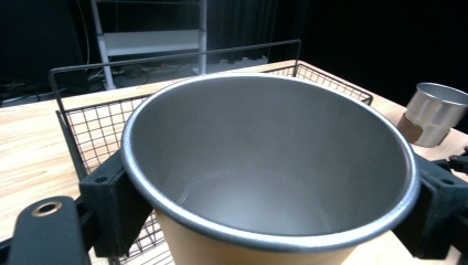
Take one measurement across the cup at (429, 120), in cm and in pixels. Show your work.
True span ≈ 10.8 cm
Edge pixels: (418, 144), (447, 86)
Apparent span = sqrt((447 - 418)^2 + (144 - 86)^2) = 65 px
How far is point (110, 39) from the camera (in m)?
1.54
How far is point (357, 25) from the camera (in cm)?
122.4
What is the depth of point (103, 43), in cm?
150.6
